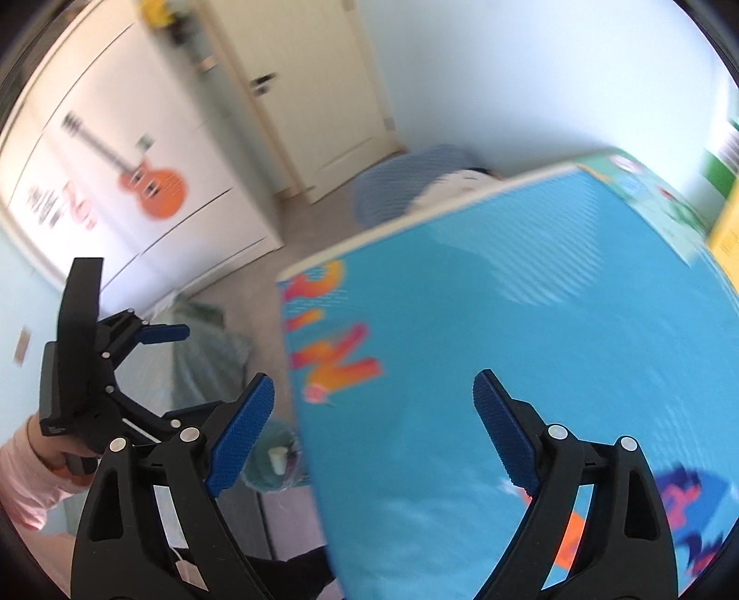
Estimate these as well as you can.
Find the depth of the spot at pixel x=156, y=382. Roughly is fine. It's about 74 centimetres away.
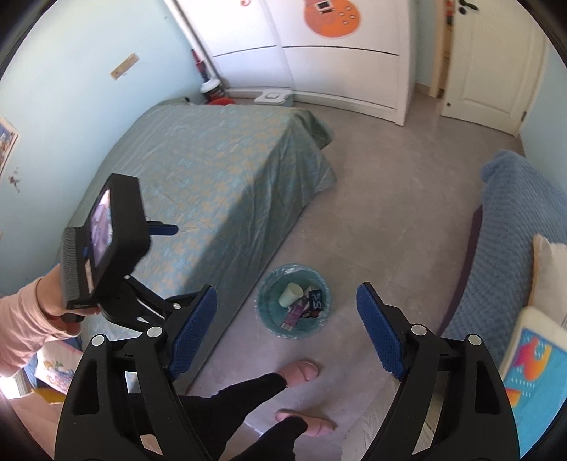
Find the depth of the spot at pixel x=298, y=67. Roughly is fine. It's about 120 centimetres away.
